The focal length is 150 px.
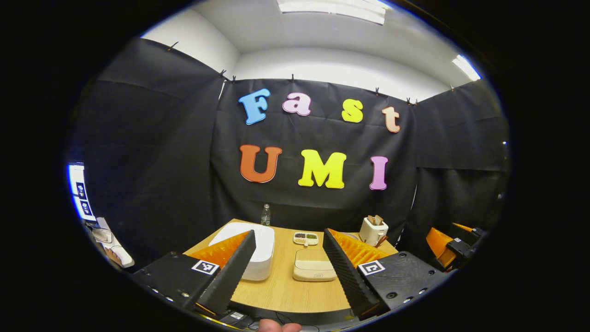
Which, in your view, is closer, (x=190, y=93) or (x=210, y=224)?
(x=190, y=93)

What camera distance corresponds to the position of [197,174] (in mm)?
861

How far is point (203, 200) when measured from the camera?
896mm

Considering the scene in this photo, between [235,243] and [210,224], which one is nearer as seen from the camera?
[235,243]

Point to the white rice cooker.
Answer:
(258, 251)

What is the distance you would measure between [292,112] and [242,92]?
1.618 ft

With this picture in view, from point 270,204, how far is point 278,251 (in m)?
0.421

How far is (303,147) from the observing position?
1015mm

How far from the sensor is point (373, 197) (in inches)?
38.13

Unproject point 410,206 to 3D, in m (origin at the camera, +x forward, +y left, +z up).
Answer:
(0.881, -0.959, -0.365)

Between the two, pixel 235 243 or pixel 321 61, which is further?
pixel 321 61

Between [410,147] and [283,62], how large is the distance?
1.424m

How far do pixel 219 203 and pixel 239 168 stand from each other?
13.95 inches

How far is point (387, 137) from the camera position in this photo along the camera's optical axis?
95.4 cm

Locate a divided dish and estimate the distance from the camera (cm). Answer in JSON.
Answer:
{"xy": [305, 237], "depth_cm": 76.9}

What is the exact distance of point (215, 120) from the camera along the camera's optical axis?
990mm

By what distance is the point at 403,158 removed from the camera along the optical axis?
0.935 m

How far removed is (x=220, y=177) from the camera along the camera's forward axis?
0.992m

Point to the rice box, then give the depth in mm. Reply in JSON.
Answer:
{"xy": [315, 269], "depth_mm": 461}

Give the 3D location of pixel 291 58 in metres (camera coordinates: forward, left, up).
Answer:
(1.050, 0.018, 1.192)
